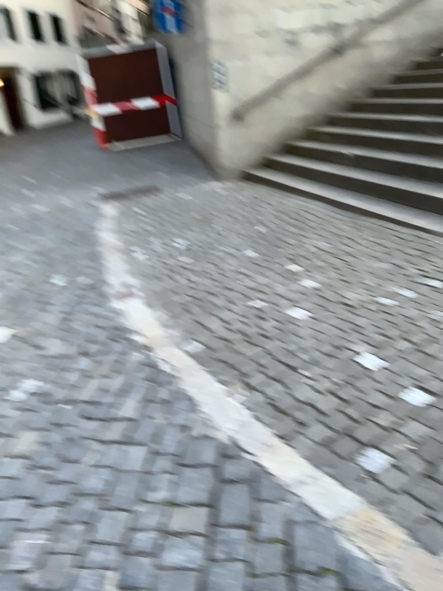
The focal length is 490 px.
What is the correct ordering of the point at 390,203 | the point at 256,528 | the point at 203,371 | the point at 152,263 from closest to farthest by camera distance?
the point at 256,528, the point at 203,371, the point at 152,263, the point at 390,203

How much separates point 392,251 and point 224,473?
2537 millimetres

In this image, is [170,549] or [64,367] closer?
[170,549]

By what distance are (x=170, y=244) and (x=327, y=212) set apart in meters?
1.57

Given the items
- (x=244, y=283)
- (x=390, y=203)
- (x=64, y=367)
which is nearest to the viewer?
(x=64, y=367)

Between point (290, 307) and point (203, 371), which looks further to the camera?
point (290, 307)

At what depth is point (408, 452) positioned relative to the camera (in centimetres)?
187

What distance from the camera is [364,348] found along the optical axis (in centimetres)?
252

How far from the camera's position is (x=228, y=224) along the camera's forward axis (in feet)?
15.3

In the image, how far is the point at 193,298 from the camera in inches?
137

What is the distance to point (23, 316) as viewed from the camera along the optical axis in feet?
11.7

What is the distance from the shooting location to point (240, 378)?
2.45 meters

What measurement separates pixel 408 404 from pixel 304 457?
573 millimetres

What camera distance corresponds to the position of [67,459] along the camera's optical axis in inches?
81.1

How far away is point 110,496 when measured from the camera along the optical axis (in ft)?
6.02

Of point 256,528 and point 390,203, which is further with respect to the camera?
point 390,203

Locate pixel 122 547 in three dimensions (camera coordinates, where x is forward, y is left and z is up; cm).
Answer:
(160, 32, -83)

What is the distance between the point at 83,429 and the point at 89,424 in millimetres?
38

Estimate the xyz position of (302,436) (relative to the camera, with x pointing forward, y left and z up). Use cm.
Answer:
(199, -33, -59)

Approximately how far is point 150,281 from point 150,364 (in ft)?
4.10

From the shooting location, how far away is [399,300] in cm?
305

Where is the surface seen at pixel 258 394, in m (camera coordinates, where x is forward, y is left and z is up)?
(2.32, -0.18, -0.50)

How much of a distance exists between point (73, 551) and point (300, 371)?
1.25 m
